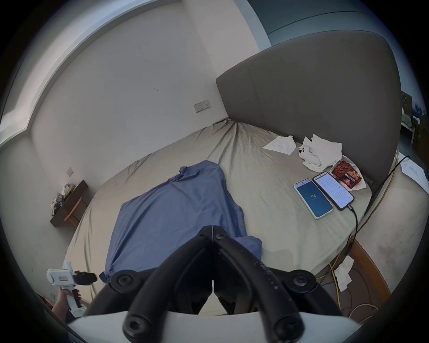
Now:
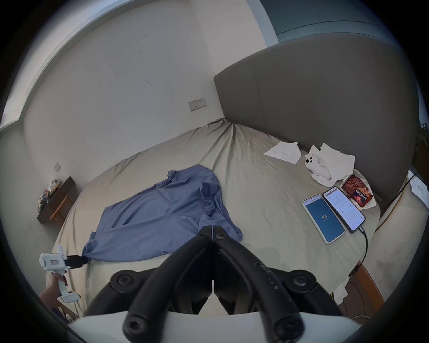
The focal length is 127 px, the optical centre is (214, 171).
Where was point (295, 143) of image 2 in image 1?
[291, 136]
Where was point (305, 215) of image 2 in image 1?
[296, 195]
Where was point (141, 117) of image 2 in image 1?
[150, 121]
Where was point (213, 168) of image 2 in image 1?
[219, 162]
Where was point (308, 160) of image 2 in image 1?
[300, 150]
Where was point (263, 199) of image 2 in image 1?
[260, 184]
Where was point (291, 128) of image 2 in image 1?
[286, 123]
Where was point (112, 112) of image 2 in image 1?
[122, 117]
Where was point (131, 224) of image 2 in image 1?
[149, 216]
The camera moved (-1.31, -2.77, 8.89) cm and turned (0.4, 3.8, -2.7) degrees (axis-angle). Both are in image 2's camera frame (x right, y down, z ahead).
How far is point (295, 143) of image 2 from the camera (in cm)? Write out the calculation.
In image 1: (291, 136)
Lens distortion: too large to triangulate
Estimated depth ≈ 50.8 cm
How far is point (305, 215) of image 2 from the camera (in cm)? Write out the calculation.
In image 1: (296, 195)
Lens distortion: too large to triangulate
Estimated depth ≈ 27.8 cm
